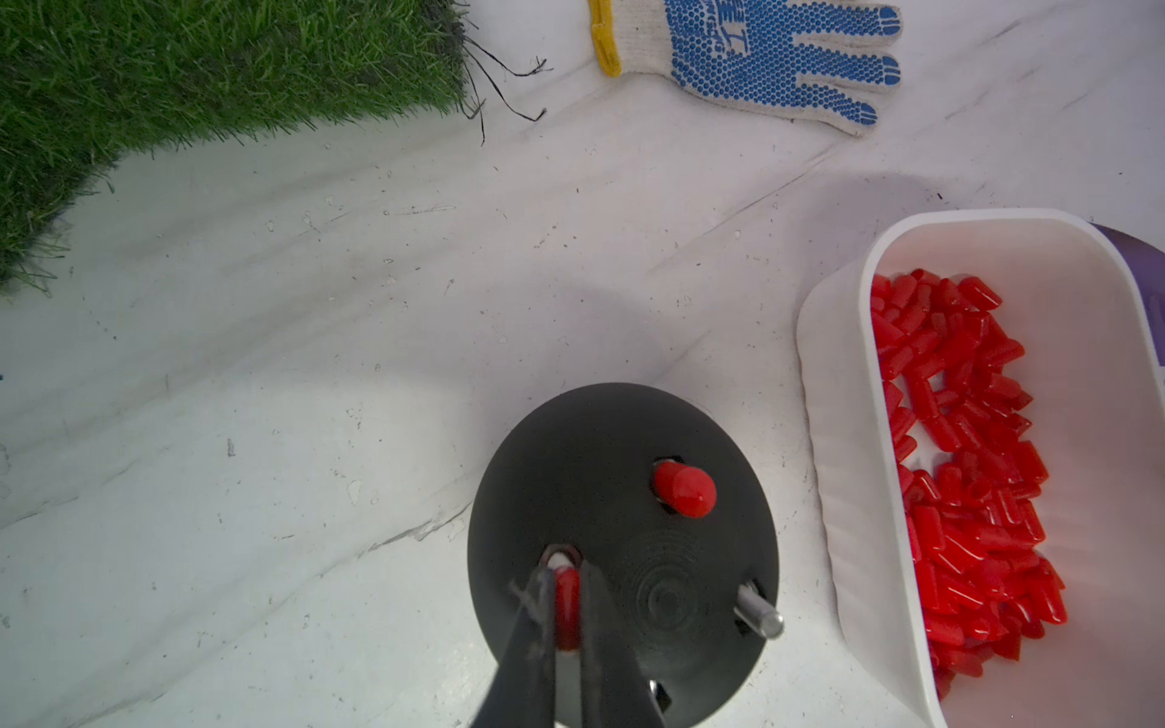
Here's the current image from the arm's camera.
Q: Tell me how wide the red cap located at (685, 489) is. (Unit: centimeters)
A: 1.2 cm
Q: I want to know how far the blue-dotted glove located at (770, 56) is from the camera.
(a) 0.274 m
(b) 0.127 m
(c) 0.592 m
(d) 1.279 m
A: a
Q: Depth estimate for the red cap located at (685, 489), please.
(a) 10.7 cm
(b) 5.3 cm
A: a
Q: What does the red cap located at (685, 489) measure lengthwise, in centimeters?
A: 1.7 cm
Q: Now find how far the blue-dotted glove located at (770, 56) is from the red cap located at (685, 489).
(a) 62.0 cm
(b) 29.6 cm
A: b
